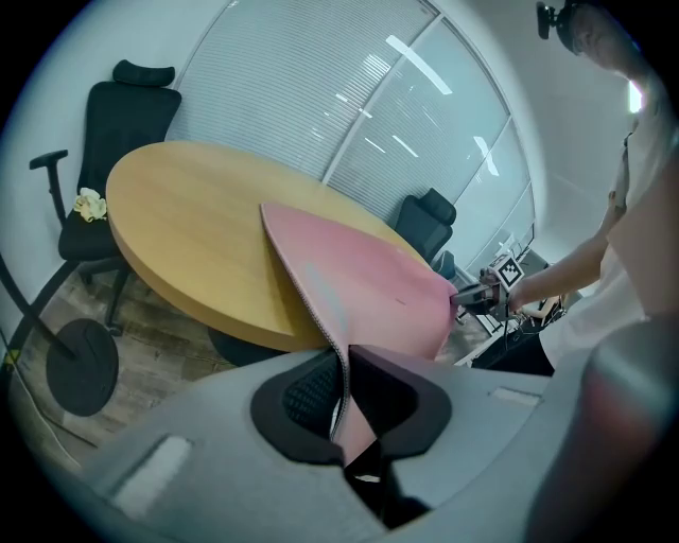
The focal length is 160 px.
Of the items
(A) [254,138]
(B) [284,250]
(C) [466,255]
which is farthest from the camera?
(C) [466,255]

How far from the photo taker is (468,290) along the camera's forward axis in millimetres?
343

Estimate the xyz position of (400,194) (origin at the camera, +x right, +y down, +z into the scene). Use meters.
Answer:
(0.452, -0.562, 1.099)

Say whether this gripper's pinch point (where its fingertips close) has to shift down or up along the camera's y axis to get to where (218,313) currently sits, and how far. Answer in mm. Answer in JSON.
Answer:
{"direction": "up", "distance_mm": 26}

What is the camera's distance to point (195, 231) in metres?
0.11

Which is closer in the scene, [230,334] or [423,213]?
[230,334]

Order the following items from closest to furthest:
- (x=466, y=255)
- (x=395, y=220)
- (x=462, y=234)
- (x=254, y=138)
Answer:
(x=254, y=138), (x=395, y=220), (x=462, y=234), (x=466, y=255)

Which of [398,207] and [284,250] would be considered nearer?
[284,250]

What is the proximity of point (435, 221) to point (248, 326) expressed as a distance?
142.8 cm

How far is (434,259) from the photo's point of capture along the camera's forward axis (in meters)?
1.51

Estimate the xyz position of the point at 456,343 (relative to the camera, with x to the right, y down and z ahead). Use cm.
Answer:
(159.4, 101.3, 179.9)

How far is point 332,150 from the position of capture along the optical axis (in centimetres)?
82.7

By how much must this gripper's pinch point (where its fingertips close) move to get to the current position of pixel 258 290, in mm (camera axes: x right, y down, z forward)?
(-69, -38, 2)

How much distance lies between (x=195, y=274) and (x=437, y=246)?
150.0 centimetres

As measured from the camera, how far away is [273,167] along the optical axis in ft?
1.82

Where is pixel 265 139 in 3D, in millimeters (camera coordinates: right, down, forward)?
(-416, -728, 705)

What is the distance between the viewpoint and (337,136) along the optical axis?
78.2cm

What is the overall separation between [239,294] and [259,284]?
0.72 inches

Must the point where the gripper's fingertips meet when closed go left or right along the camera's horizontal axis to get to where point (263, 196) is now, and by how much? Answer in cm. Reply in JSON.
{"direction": "left", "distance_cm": 14.2}

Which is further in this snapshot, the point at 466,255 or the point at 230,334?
the point at 466,255

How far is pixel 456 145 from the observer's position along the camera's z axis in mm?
894

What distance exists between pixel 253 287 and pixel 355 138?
1072 millimetres

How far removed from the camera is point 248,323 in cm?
9.0

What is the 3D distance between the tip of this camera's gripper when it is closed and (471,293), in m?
0.37

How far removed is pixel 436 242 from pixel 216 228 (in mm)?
1457

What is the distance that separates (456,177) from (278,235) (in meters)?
1.57

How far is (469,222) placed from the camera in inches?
55.50
